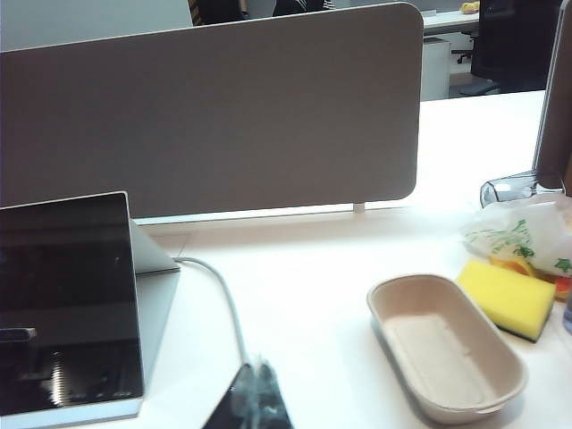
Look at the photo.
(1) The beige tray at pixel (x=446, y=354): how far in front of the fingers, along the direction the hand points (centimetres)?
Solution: I'd say 24.7 cm.
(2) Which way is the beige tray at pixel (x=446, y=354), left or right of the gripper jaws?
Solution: Confirmed: right.
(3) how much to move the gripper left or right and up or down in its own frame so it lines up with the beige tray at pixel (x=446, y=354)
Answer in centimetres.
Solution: Shift 17.6 cm to the right and 28.9 cm down.
